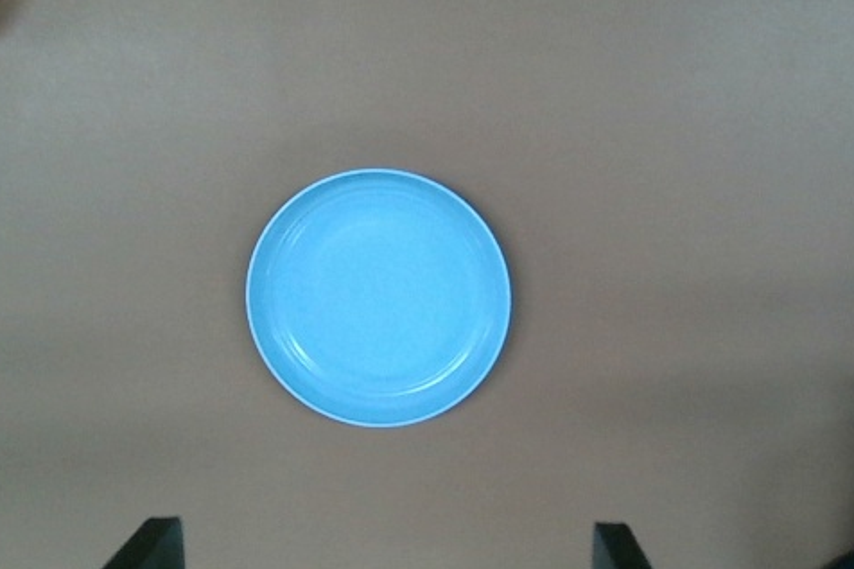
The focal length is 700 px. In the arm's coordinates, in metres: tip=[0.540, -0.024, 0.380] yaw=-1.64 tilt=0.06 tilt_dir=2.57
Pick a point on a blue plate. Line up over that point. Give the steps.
Blue plate: at (377, 288)
Where the gripper would land: (435, 282)
Offset right in the picture ≈ -0.045 m
Offset up in the picture ≈ -0.004 m
Picture right, in the arm's axes = (cos(yaw), sin(yaw)) = (cos(-1.64), sin(-1.64)) = (-0.069, -0.998)
Picture up, in the arm's axes = (-sin(yaw), cos(yaw)) = (0.998, -0.069)
Move = offset right × picture right + offset up × picture up = -0.045 × (-0.069, -0.998) + (-0.004) × (0.998, -0.069) = (-0.001, 0.045) m
Target = tip + move = (0.540, -0.024) + (-0.001, 0.045) = (0.539, 0.021) m
Length of the move = √((-0.001)² + 0.045²) = 0.045 m
Lined up already (within 0.02 m)? 0.045 ≥ 0.02, so no
